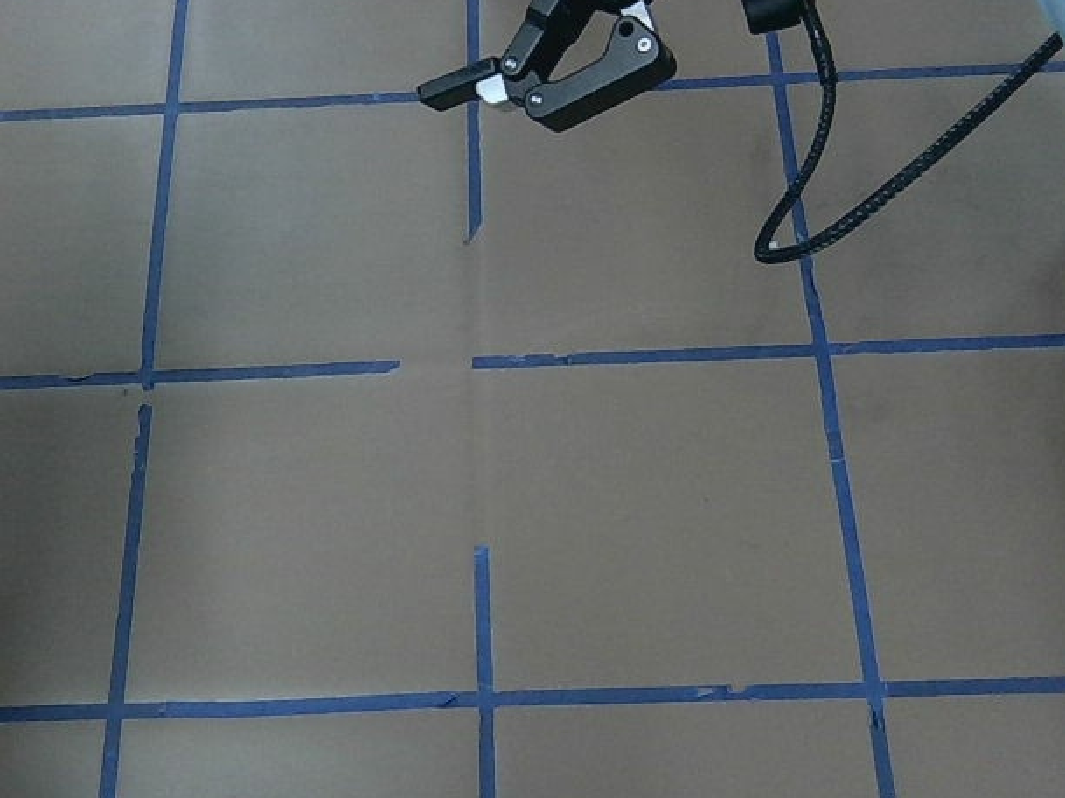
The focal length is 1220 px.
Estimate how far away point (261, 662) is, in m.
0.80
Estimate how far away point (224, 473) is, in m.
0.86
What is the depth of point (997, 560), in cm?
80.4
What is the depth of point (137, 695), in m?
0.80
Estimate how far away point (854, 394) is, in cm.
86.0
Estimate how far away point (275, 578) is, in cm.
82.9
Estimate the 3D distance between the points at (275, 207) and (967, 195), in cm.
52.4
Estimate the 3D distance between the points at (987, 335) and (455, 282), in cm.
38.3
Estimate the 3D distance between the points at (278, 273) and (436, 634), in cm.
30.1
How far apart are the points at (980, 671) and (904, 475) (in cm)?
13.6
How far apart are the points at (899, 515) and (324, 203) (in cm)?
47.8
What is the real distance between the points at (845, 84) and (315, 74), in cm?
42.8
